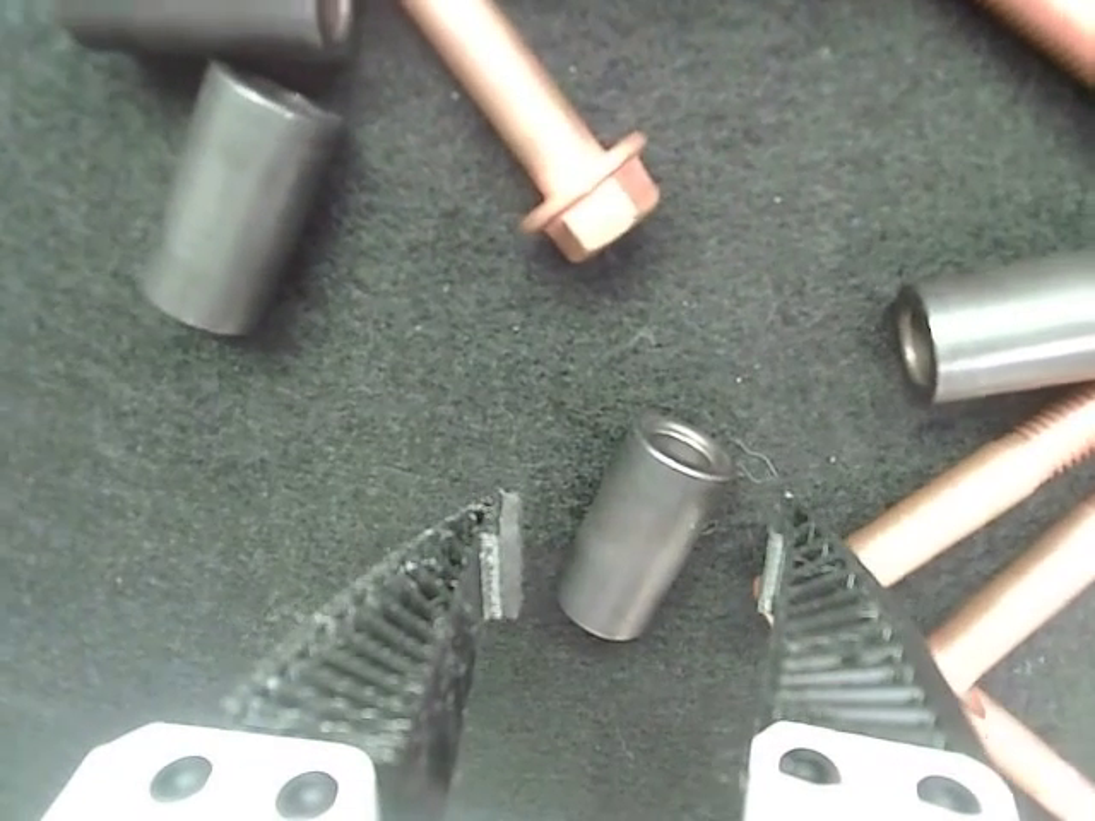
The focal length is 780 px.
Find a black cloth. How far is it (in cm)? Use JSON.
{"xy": [396, 413], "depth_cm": 14.6}
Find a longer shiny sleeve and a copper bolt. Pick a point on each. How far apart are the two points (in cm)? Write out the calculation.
Longer shiny sleeve: pixel (1010, 327), depth ≈ 11.0 cm
Copper bolt: pixel (539, 120), depth ≈ 11.2 cm
Gap in the image plane ≈ 7.3 cm
Depth gap = 11.2 - 11.0 = 0.2 cm
Total distance = √(gap in the image plane² + depth gap²) = √(7.3² + 0.2²) = 7.3 cm
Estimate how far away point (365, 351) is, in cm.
14.2
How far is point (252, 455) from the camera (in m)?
0.15
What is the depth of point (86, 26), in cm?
11.5
